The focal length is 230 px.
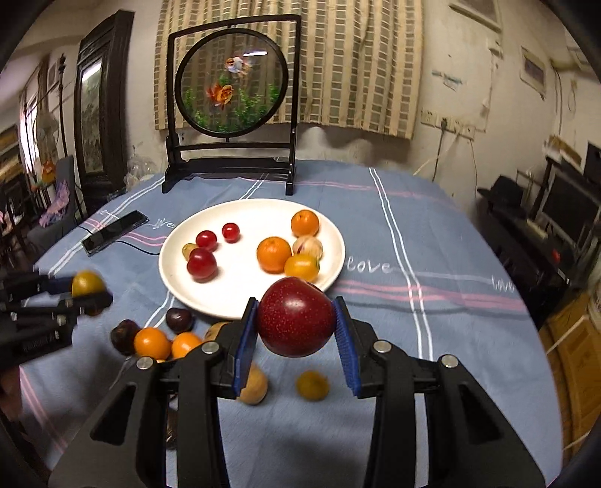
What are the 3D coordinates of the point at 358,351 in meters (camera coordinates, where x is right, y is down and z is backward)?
(0.022, 0.039, -0.076)

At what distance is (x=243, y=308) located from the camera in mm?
250

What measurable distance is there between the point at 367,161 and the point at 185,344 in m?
1.167

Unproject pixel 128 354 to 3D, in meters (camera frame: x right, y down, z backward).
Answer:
(-0.183, 0.118, -0.180)

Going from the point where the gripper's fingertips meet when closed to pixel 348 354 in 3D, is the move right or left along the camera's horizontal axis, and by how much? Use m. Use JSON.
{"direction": "right", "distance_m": 0.018}

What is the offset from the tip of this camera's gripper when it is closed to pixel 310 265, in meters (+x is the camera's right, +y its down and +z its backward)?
(0.013, -0.013, -0.135)

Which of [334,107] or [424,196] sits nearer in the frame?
[424,196]

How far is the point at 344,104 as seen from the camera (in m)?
0.901

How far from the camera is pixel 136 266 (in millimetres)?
294

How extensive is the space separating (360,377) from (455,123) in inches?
52.26

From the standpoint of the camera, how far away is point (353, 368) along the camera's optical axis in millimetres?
70

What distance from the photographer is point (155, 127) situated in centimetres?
117.2

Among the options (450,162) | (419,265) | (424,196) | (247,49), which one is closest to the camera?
(419,265)

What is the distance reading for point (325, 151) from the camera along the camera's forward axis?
112.6 centimetres

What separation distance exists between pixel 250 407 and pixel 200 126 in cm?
60.4

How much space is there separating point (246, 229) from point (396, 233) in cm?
25.6

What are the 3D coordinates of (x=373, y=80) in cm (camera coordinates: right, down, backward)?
(32.4, -69.8, -76.1)

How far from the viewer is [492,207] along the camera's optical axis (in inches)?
35.32

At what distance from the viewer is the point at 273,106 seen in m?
0.474

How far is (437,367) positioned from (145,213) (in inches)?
21.82

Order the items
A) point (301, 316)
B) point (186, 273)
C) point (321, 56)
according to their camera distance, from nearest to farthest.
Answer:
1. point (301, 316)
2. point (186, 273)
3. point (321, 56)

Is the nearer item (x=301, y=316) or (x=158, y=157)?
(x=301, y=316)

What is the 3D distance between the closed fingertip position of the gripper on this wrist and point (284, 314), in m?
0.031

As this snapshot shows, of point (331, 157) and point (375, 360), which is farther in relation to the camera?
point (331, 157)

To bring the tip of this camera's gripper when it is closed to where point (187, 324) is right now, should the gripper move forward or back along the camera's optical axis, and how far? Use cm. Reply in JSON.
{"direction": "forward", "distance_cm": 8.6}

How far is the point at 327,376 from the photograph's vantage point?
0.189 m

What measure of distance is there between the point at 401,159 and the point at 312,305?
119.2cm
